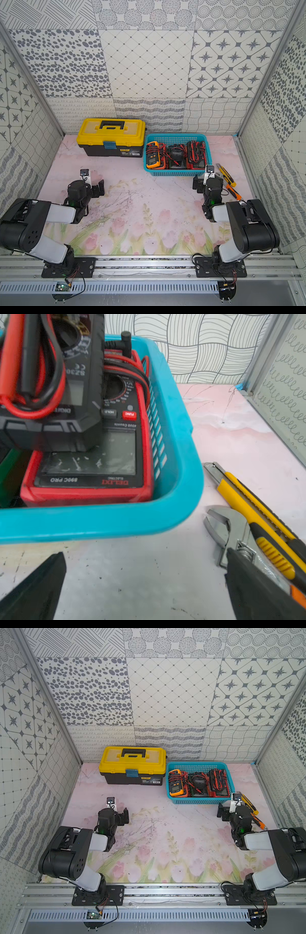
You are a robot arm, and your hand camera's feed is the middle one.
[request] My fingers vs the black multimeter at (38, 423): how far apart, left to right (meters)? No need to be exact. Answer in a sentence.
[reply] In the left-right direction, the black multimeter at (38, 423) is displaced from the claw by 0.06 m left.
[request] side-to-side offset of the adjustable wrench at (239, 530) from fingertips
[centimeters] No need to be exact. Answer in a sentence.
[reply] To line the gripper up with the adjustable wrench at (239, 530), it needs to move 9 cm right.
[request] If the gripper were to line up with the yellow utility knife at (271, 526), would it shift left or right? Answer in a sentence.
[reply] To grasp the yellow utility knife at (271, 526), the jaws have to slide right.
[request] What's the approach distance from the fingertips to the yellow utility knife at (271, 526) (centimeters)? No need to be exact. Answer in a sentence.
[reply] The forward offset of the yellow utility knife at (271, 526) from the gripper's fingertips along the gripper's pointing direction is 7 cm.
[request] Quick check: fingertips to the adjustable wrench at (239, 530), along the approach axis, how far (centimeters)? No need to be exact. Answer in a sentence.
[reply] The axial distance from the jaws to the adjustable wrench at (239, 530) is 6 cm.
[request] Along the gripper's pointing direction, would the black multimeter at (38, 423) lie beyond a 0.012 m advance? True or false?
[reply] True.
